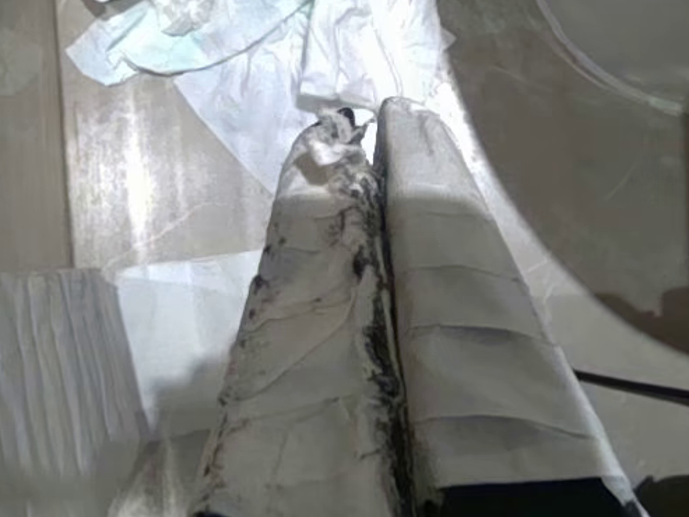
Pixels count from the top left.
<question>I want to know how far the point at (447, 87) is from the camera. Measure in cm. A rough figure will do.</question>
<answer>I'd say 67 cm.</answer>
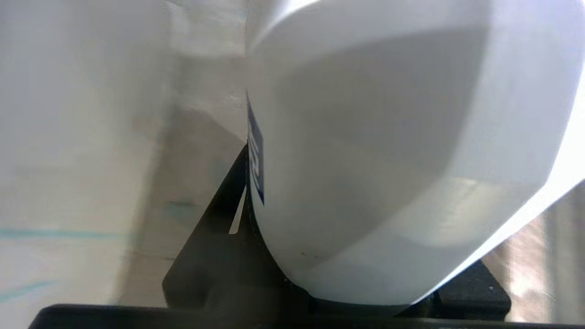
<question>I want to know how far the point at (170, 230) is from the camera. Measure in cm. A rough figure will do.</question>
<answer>I'd say 26 cm.</answer>
